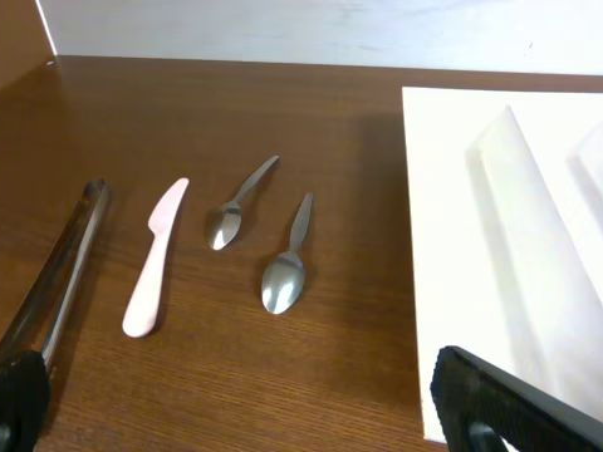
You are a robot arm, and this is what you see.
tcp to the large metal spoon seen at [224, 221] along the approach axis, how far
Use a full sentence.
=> Along the tool axis, the large metal spoon seen at [224, 221] sits beyond the tool tip by 8.8 in.
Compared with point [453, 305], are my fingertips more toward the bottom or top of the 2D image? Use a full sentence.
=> The fingertips are closer to the bottom edge than point [453, 305].
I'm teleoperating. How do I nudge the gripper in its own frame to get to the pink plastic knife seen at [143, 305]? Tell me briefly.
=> Move 2.7 in left, 3.8 in down and 6.1 in forward.
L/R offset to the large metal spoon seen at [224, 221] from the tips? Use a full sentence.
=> I need to move sideways to line up with the large metal spoon seen at [224, 221], and the move is 0.6 in left.
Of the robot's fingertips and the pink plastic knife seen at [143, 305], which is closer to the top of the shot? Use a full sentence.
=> The pink plastic knife seen at [143, 305] is nearer the top of the shot than the robot's fingertips.
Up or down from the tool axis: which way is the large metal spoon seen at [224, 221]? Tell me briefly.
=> The gripper should go down.
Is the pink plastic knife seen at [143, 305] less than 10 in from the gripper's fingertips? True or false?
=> True.
